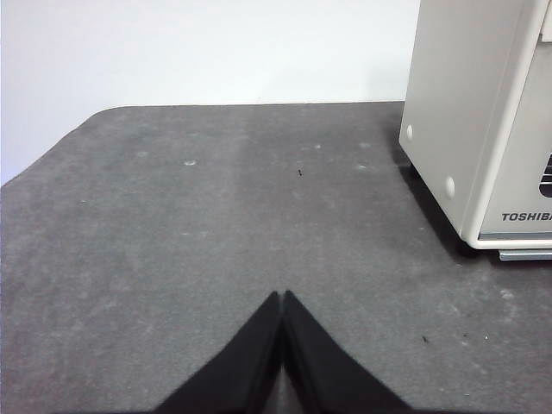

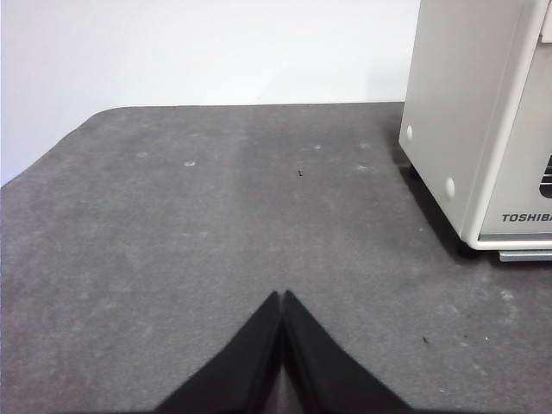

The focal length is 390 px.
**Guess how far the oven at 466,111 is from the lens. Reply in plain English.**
The distance from the camera to the oven at 466,111 is 299 mm.

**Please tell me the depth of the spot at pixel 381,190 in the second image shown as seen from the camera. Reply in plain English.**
Relative to the camera, the spot at pixel 381,190 in the second image shown sits at a depth of 441 mm.

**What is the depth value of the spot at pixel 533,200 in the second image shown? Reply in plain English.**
The distance from the camera to the spot at pixel 533,200 in the second image shown is 284 mm.

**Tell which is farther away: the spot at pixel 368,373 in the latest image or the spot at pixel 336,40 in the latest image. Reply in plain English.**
Between the spot at pixel 368,373 in the latest image and the spot at pixel 336,40 in the latest image, the one lying at greater depth is the spot at pixel 336,40 in the latest image.

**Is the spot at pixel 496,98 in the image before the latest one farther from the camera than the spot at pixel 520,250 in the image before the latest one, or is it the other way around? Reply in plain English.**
Between the spot at pixel 496,98 in the image before the latest one and the spot at pixel 520,250 in the image before the latest one, the greater distance from the camera belongs to the spot at pixel 520,250 in the image before the latest one.

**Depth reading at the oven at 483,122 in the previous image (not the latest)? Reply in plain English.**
The distance between the lens and the oven at 483,122 in the previous image (not the latest) is 274 mm.

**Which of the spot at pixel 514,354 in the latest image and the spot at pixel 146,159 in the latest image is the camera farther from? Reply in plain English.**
Of the spot at pixel 514,354 in the latest image and the spot at pixel 146,159 in the latest image, the camera is farther from the spot at pixel 146,159 in the latest image.

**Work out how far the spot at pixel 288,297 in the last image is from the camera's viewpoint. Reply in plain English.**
From where the picture was taken, the spot at pixel 288,297 in the last image is about 112 mm away.

